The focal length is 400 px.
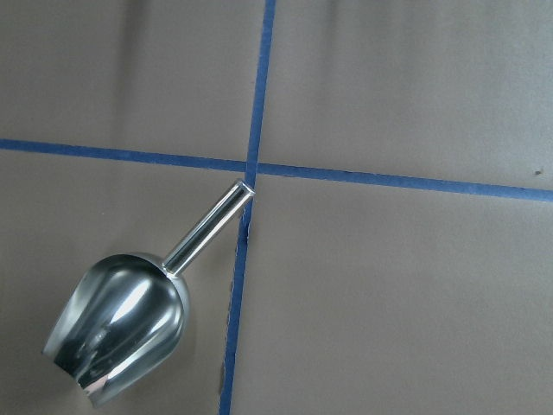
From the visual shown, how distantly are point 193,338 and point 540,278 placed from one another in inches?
12.41

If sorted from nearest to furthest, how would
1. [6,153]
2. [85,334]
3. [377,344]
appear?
[85,334] < [377,344] < [6,153]

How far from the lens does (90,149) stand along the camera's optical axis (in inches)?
14.86

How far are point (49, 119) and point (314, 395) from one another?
1.168 feet

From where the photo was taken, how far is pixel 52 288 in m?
0.372

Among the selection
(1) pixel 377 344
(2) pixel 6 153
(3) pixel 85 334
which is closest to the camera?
(3) pixel 85 334

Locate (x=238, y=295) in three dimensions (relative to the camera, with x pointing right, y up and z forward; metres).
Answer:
(-0.035, -0.081, 0.364)

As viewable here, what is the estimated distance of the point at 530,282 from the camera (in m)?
0.354

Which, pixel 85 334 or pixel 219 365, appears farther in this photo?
pixel 219 365

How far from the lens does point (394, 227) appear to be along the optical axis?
362mm

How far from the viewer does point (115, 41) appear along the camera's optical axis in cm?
38.3

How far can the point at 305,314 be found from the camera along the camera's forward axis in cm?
36.0

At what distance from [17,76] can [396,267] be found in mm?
402

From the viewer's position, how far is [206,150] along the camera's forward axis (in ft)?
1.224

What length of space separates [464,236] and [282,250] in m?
0.163

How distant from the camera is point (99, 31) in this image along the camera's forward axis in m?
0.384

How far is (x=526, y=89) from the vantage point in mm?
364

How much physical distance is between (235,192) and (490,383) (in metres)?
0.279

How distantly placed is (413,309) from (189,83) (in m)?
0.292

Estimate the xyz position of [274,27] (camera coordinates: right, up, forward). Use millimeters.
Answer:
(-3, 169, 377)

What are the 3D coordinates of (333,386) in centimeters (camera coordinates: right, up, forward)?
(4.9, -16.1, 35.6)

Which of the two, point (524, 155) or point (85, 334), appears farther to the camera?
point (524, 155)

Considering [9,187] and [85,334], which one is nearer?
[85,334]
